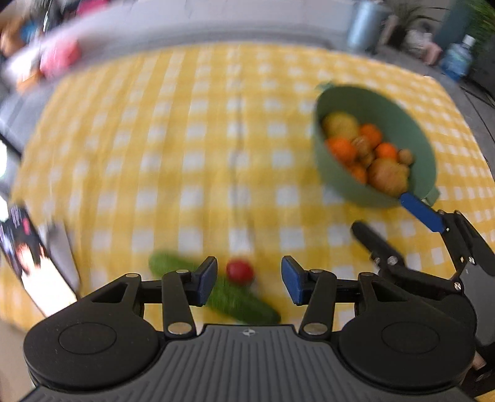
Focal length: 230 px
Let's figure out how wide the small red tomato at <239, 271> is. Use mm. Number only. 31
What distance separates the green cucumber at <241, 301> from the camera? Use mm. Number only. 214
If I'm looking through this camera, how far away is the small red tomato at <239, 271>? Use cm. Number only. 23.7
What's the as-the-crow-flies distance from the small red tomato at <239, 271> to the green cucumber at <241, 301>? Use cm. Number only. 3.4
